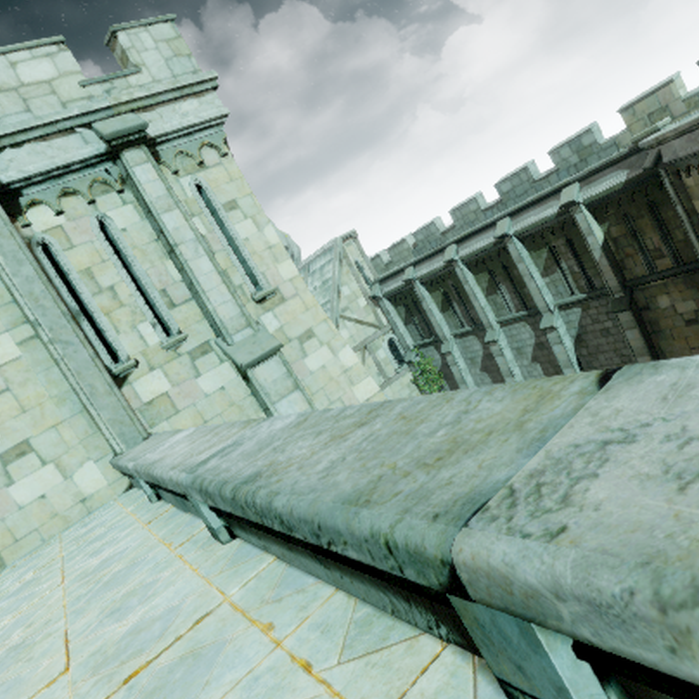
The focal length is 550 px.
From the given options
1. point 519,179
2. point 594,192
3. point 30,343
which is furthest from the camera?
point 519,179

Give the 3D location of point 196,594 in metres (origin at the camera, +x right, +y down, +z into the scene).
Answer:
(-0.91, 1.46, 3.37)

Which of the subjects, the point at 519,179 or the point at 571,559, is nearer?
the point at 571,559

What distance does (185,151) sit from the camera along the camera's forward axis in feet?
34.7

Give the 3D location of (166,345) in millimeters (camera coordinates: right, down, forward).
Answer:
(-3160, -78, 9845)

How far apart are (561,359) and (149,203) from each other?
63.4 ft

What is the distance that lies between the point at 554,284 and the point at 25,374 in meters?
20.2

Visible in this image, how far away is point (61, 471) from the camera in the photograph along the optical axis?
352 inches

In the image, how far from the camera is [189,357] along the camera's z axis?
10.1m

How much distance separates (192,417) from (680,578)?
383 inches

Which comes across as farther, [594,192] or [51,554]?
[594,192]

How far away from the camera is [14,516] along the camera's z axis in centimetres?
857

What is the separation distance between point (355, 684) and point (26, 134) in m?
10.1

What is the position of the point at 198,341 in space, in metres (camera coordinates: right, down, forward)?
(-2.73, -0.14, 10.24)

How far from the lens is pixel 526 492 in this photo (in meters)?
1.24

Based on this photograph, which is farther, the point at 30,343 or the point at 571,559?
the point at 30,343

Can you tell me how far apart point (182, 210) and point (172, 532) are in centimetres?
666

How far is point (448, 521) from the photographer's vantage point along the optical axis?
1.31 meters

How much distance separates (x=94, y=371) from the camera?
8.87m

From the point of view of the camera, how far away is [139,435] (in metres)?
9.02

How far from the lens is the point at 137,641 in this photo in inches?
126

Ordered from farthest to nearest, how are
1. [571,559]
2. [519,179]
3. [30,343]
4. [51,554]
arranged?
[519,179] → [30,343] → [51,554] → [571,559]

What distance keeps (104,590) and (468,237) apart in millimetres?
23523
